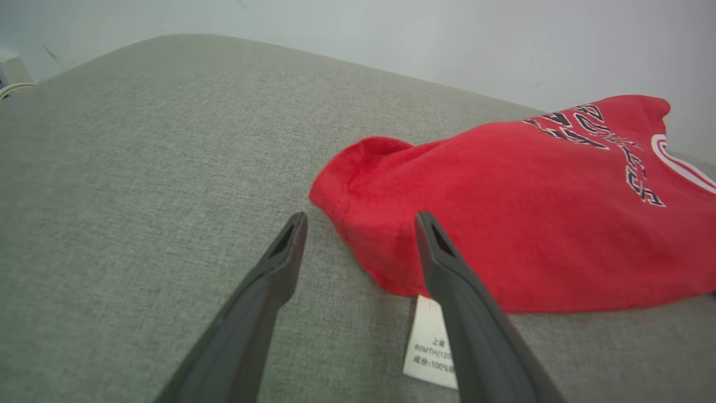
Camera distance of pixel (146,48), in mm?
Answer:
It's 277 millimetres away.
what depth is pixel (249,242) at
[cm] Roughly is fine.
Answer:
Estimated at 13 centimetres.
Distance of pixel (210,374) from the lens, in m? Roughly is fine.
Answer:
That's 0.05 metres.
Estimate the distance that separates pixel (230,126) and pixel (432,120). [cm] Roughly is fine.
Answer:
My estimate is 17 centimetres.
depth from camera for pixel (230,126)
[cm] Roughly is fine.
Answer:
Around 18 centimetres.
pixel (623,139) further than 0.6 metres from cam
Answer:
No.
